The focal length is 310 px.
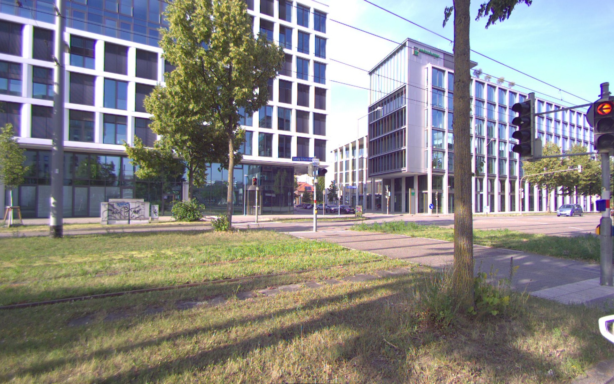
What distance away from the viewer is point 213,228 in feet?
42.2

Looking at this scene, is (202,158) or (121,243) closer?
(121,243)

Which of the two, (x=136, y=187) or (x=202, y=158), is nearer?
(x=202, y=158)

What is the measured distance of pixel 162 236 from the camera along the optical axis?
10.8 metres

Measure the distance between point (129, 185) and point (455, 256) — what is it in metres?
34.9

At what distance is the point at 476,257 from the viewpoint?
292 inches

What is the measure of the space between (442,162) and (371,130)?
628 inches

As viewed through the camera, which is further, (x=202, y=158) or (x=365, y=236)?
(x=202, y=158)

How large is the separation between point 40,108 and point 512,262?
37.4 metres

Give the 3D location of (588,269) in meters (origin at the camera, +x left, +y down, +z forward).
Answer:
(-5.83, 1.51, 6.57)

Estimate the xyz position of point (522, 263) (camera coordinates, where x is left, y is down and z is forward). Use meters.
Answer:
(-4.74, 1.47, 6.99)

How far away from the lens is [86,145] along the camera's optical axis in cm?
3028

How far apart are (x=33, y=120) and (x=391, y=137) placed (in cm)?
5053

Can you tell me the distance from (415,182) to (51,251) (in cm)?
5612

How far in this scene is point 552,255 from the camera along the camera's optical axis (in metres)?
7.94

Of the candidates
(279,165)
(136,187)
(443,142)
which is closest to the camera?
(136,187)

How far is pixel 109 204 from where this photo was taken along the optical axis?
20.1 metres

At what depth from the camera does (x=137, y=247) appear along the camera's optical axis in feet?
27.7

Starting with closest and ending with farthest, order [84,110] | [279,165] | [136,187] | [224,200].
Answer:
[224,200] → [84,110] → [136,187] → [279,165]

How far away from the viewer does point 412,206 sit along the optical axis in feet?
171

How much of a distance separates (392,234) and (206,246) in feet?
22.8

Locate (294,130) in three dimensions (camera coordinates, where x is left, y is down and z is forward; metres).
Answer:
(1.93, -8.05, 41.10)

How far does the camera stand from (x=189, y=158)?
74.8ft
